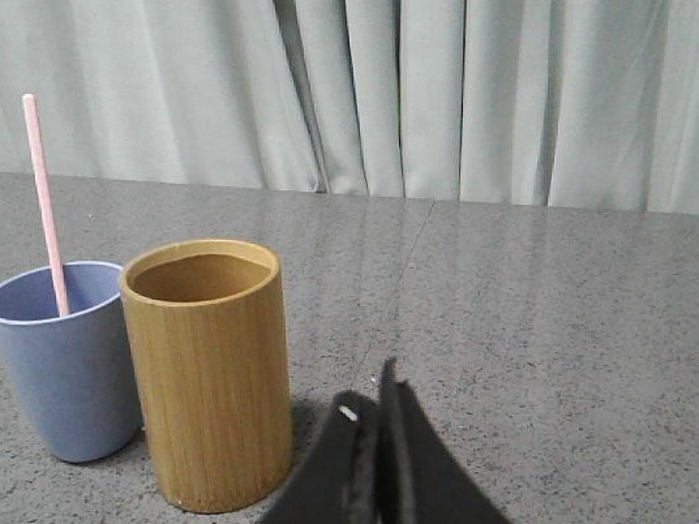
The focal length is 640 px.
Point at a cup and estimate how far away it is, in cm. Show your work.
Pixel: (68, 363)
Endpoints: (48, 265), (75, 462)
Size in the image = sqrt((75 - 48)^2 + (462 - 265)^2) = 199 px
True size: about 12.0 cm
Depth = focal length * true size / size in the image = 640 * 12.0 / 199 = 38.6 cm
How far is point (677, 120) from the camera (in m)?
0.721
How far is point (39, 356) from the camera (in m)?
0.345
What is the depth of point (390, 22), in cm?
75.8
